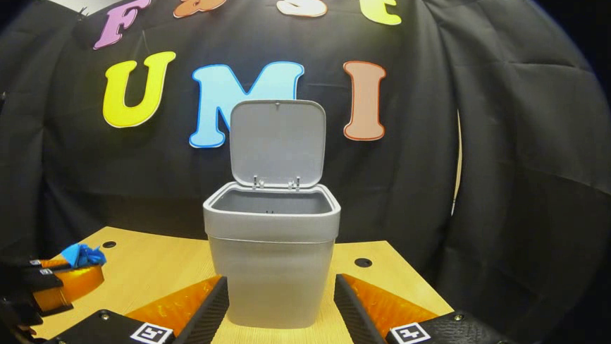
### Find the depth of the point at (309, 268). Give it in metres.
I'd say 0.288 metres.

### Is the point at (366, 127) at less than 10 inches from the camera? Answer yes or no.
No

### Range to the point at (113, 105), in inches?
Around 19.8 inches.

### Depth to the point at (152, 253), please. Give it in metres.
I'd estimate 0.497 metres.

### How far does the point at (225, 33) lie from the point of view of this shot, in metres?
About 0.549 metres from the camera.

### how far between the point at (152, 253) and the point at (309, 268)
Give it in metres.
Roughly 0.508 metres in a straight line.

